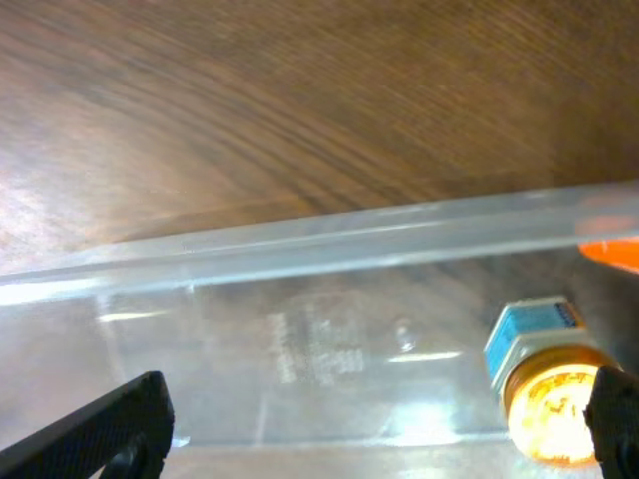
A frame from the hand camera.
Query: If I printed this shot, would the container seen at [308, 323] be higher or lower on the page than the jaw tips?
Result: Higher
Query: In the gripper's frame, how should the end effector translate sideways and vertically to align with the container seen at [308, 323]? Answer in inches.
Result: Left 1.4 inches, down 2.0 inches
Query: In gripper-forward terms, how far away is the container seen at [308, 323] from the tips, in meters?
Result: Approximately 0.092 meters
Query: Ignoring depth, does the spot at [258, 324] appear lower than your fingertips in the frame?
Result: No
